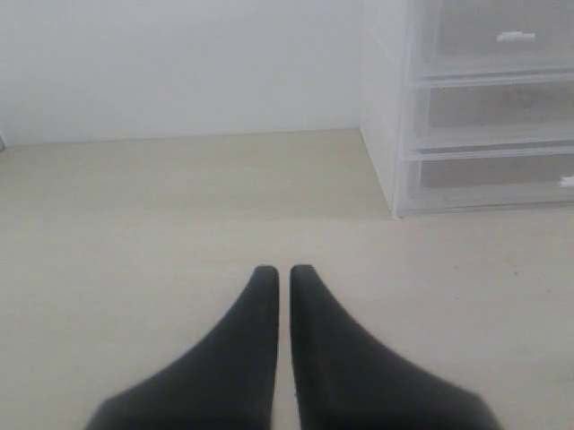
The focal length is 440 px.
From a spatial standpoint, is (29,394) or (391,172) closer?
(29,394)

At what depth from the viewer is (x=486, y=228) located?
0.442 metres

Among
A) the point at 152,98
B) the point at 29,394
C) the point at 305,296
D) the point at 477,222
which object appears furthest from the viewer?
the point at 152,98

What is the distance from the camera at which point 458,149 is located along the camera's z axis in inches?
17.14

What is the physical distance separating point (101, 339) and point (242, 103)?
0.398 meters

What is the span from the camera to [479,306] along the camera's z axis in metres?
0.357

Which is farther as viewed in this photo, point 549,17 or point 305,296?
point 549,17

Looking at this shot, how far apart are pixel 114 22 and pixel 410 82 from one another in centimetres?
41.1

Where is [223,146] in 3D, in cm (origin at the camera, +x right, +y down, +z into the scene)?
(-9.0, -7.1, 64.5)

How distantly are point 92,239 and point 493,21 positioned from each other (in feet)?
1.419

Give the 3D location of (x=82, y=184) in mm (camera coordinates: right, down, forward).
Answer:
(-260, -13, 569)

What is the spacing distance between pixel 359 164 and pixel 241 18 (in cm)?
24.8

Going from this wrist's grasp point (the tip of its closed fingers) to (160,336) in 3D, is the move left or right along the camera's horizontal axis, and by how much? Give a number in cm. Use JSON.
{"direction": "left", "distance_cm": 9.9}

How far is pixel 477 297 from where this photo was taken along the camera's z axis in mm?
364

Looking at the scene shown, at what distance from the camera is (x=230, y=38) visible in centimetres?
60.1

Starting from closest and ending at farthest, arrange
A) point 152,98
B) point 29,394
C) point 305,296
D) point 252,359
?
point 252,359, point 305,296, point 29,394, point 152,98

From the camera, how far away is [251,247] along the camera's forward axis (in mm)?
439

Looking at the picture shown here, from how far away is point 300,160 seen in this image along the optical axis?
59.3cm

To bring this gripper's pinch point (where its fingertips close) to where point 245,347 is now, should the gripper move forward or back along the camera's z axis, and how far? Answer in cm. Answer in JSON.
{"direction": "back", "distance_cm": 4.5}

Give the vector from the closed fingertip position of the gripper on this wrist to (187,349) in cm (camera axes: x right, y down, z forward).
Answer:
(-7.5, 8.5, 21.6)

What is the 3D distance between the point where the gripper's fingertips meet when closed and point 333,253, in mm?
306

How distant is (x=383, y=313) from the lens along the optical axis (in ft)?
1.168

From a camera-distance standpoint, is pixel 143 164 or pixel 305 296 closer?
pixel 305 296

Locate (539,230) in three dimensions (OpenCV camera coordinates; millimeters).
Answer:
(249, 35, 436)

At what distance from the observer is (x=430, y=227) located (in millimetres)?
451

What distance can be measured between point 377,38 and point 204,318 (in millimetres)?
351

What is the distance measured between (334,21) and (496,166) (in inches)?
11.32
